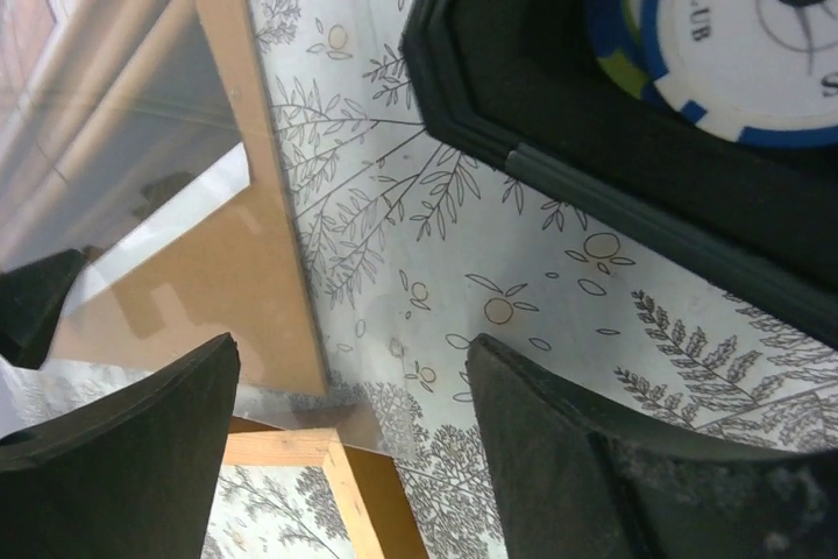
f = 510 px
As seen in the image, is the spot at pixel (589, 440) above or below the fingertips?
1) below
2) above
1)

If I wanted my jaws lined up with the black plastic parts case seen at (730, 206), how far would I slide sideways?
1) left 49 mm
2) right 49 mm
2)

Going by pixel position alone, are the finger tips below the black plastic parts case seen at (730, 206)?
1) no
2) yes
2)

